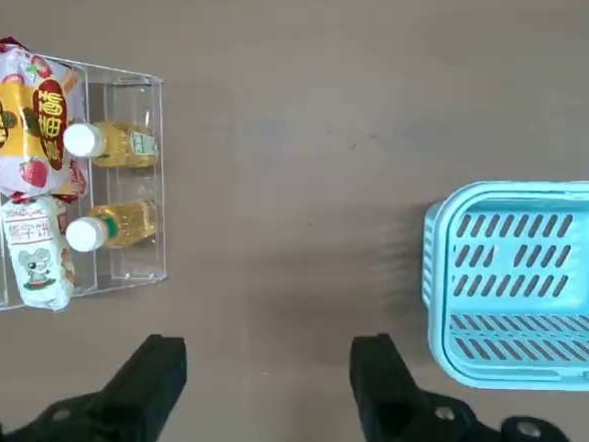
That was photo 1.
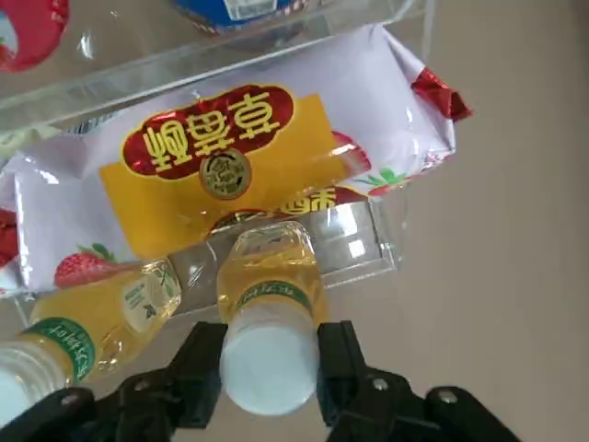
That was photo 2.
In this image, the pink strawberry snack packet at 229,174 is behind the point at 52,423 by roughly 4.2 cm.
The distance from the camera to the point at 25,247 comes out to 12.6 cm.
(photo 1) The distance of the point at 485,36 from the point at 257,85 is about 34.3 cm.
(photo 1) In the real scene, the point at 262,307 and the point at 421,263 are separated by 25.9 cm, point to point.
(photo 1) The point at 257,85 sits 58.5 cm from the camera.
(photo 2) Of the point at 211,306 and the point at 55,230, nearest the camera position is the point at 55,230.
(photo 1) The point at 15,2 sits 58.7 cm from the camera.
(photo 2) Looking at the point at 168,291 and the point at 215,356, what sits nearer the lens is the point at 215,356.
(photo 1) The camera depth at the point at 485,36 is 56.2 cm.
